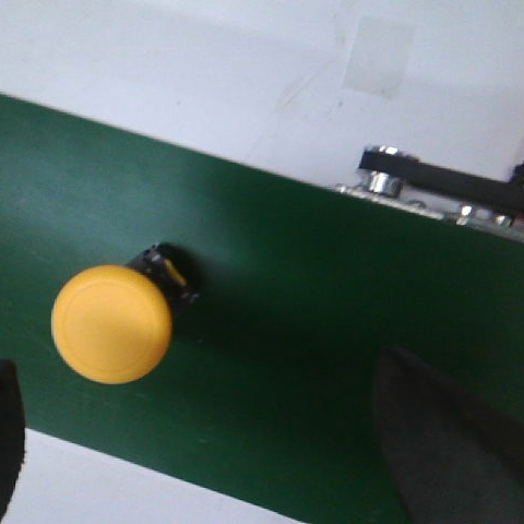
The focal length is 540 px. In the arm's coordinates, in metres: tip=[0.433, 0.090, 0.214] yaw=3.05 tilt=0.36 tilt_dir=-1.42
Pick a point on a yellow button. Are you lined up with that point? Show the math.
Yellow button: at (110, 319)
Going straight down, the gripper lands at: (229, 318)
Error right in the picture ≈ -0.033 m
Error up in the picture ≈ 0.011 m
Picture right, in the arm's axes = (cos(yaw), sin(yaw)) = (cos(3.05), sin(3.05)) = (-0.996, 0.091)
Picture up, in the arm's axes = (-sin(yaw), cos(yaw)) = (-0.091, -0.996)
Move = error right · picture right + error up · picture up = -0.033 · (-0.996, 0.091) + 0.011 · (-0.091, -0.996) = (0.032, -0.014) m
Target = tip + move = (0.433, 0.090) + (0.032, -0.014) = (0.465, 0.076) m
Distance to move = √(0.032² + (-0.014)²) = 0.035 m
Lined up (within 0.02 m)? 0.035 ≥ 0.02, so no
